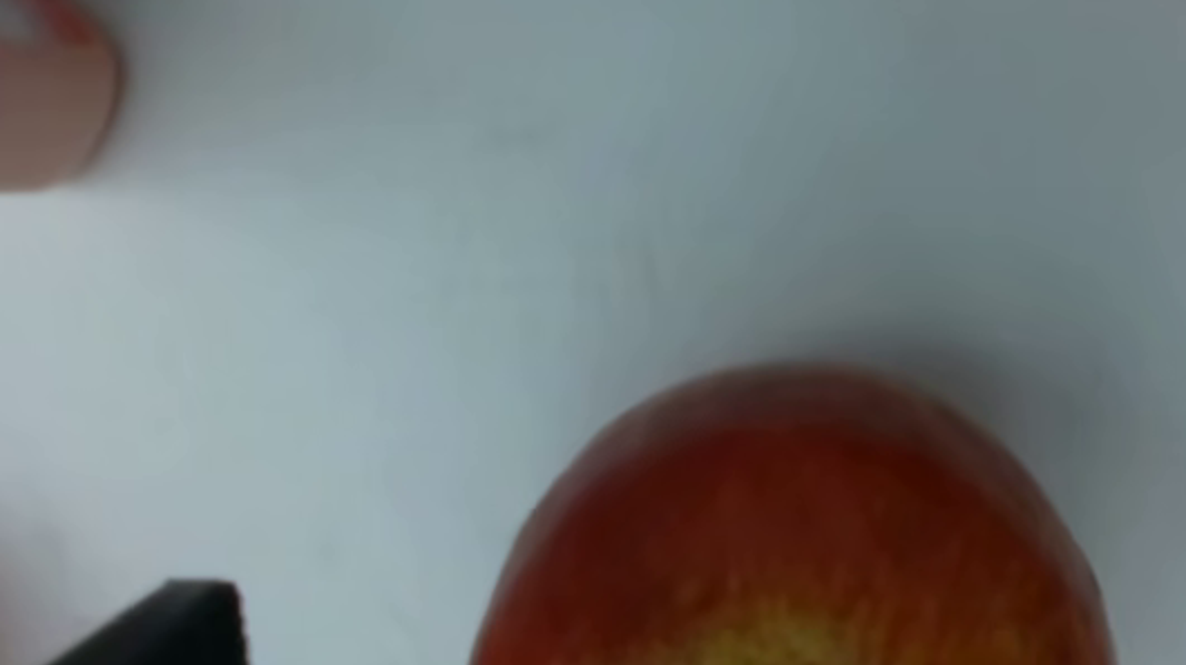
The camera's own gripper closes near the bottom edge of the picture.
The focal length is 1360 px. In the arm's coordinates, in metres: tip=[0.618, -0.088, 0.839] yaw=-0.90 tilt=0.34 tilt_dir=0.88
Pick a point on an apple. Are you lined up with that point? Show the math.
Apple: pixel (796, 605)
Going straight down, the gripper lands at: (752, 555)
Gap right in the picture: about 0.005 m
Gap up in the picture: about -0.005 m
Picture right, in the arm's axes = (cos(yaw), sin(yaw)) = (cos(-0.90), sin(-0.90)) = (0.622, -0.783)
Picture up, in the arm's axes = (-sin(yaw), cos(yaw)) = (0.783, 0.622)
Move = gap right * picture right + gap up * picture up = 0.005 * (0.622, -0.783) + (-0.005) * (0.783, 0.622) = (-0.001, -0.007) m
Target = tip + move = (0.618, -0.088) + (-0.001, -0.007) = (0.617, -0.095) m
Length of the move = sqrt((-0.001)^2 + (-0.007)^2) = 0.007 m
Lined up (within 0.02 m)? 0.007 < 0.02, so yes
